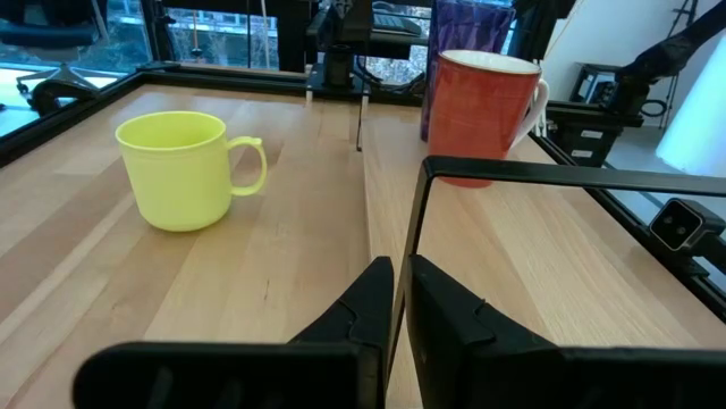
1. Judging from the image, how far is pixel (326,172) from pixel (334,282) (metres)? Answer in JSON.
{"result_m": 0.194}
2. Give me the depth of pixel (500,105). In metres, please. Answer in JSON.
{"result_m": 0.325}
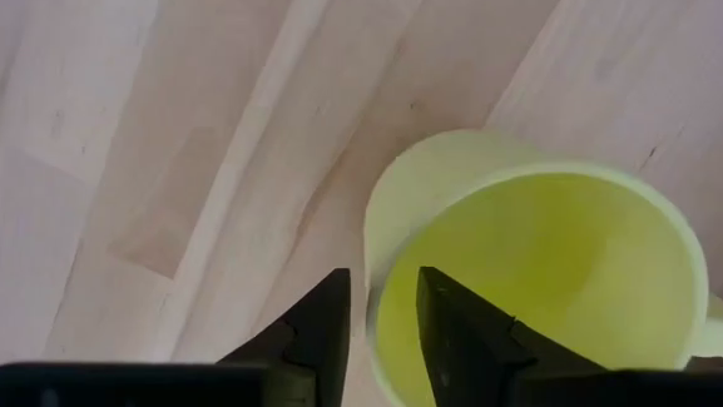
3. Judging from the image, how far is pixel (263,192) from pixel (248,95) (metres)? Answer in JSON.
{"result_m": 0.043}
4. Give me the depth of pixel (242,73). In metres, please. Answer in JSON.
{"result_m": 0.170}
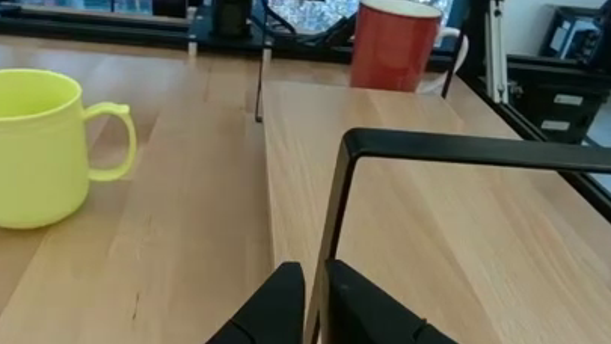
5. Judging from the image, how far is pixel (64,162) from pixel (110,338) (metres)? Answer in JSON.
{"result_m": 0.129}
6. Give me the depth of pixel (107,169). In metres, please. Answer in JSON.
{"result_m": 0.385}
